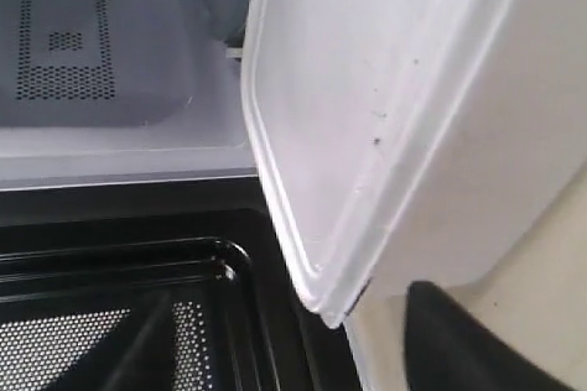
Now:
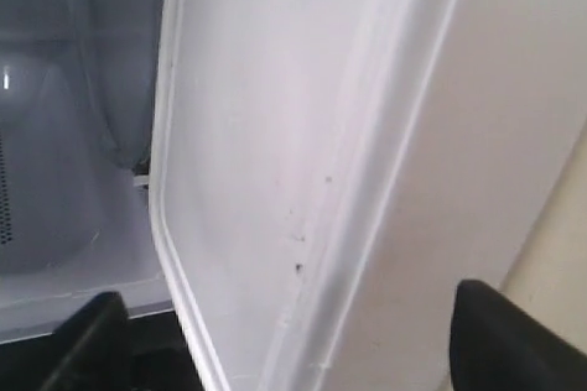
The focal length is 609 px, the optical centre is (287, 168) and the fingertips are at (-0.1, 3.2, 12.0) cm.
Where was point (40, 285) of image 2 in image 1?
[138, 139]
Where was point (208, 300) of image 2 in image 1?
[289, 166]
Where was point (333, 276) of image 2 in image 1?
[407, 152]
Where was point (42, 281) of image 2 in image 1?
[140, 136]
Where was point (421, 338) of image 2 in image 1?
[483, 221]
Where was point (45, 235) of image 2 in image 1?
[143, 96]
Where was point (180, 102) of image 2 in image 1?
out of view
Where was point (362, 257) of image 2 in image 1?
[437, 137]
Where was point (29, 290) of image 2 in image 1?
[129, 142]
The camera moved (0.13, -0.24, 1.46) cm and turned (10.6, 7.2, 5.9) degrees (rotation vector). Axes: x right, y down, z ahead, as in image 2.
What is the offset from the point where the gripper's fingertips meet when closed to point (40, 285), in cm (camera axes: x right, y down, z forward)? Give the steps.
Same point in image 1: (138, 139)
Lens distortion: small
Without the rotation = (138, 139) rotated by (-10.6, -7.2, -5.9) degrees = (55, 274)
Shift in x = 55 − 40 = 15 px
Pixels from centre = 55 − 287 = -232 px
Depth = (focal length × move right − pixels from centre × move ahead) ÷ shift = (609 × 0.13 − (-232) × 1.46) ÷ 15 = (79.17 − (-338.72)) ÷ 15 = 417.89 ÷ 15 = 27.9 cm
Right of the camera = (x − centre x) × depth ÷ focal length = (40 − 287) × 27.9 ÷ 609 = -11.3 cm
Down from the camera = (y − centre y) × depth ÷ focal length = (285 − 168) × 27.9 ÷ 609 = 5.4 cm
From the fingertips = (right, down, depth) − fingertips = (-11.3, 5.4, 27.9) − (-0.1, 3.2, 12.0) = (-11.2, 2.2, 15.9) cm
Between the fingers? no
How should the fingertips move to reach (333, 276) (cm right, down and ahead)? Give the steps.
Same point in image 1: (407, 152)
Lens distortion: small
Without the rotation = (407, 152) rotated by (-10.6, -7.2, -5.9) degrees = (333, 256)
Shift in y = 256 − 276 = -20 px
Pixels from centre = 256 − 168 = 88 px
Depth = (focal length × move down − pixels from centre × move ahead) ÷ shift = (609 × (-0.24) − 88 × 1.46) ÷ (-20) = (-146.16 − 128.48) ÷ (-20) = -274.64 ÷ (-20) = 13.7 cm
Right of the camera = (x − centre x) × depth ÷ focal length = (333 − 287) × 13.7 ÷ 609 = 1.0 cm
Down from the camera = (y − centre y) × depth ÷ focal length = (276 − 168) × 13.7 ÷ 609 = 2.4 cm
From the fingertips = (right, down, depth) − fingertips = (1.0, 2.4, 13.7) − (-0.1, 3.2, 12.0) = (1.1, -0.8, 1.7) cm
Between the fingers? no
